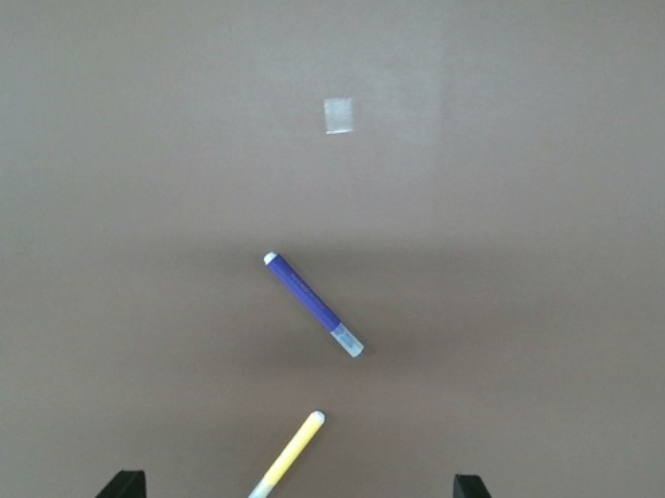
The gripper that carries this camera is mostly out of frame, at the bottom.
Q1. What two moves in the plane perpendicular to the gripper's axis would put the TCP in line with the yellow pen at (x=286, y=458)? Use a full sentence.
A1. The in-plane displacement from the gripper axis to the yellow pen at (x=286, y=458) amounts to 4 cm to the left and 15 cm down.

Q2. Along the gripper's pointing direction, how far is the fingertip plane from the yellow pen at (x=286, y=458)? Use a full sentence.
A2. In the pointing direction, the distance still to close between the jaws and the yellow pen at (x=286, y=458) is 37 cm.

